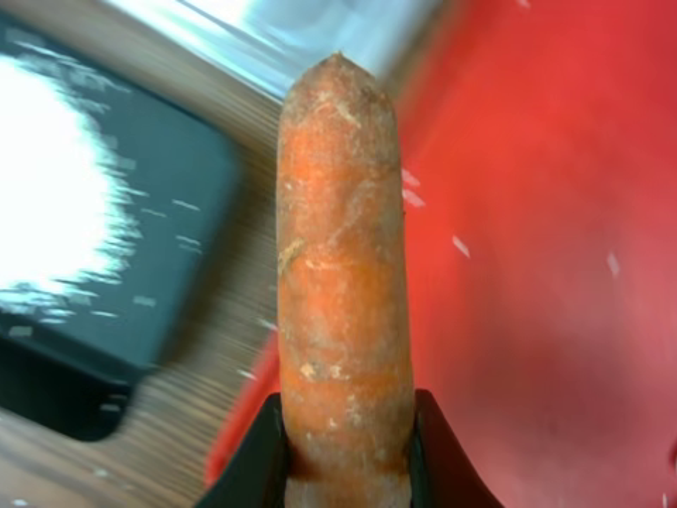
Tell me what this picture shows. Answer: An orange carrot is held between dark gripper jaws above a brown surface, with a red surface on the right and a dark, glossy object on the left.
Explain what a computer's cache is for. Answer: A cache keeps frequently used data close at hand so the computer can get it faster.
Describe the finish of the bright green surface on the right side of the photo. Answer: It's red, not green, and looks smooth.
What's the straight distance from the point at (4, 337) over to the orange carrot at pixel (342, 268)? Answer: Around 282 mm
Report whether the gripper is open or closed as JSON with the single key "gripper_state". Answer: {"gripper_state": "closed"}
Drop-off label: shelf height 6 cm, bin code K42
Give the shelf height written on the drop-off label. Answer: The shelf height on the label is 6 cm.
Quick check: how far is the point at (257, 155) from the point at (185, 404)? Answer: Around 158 mm
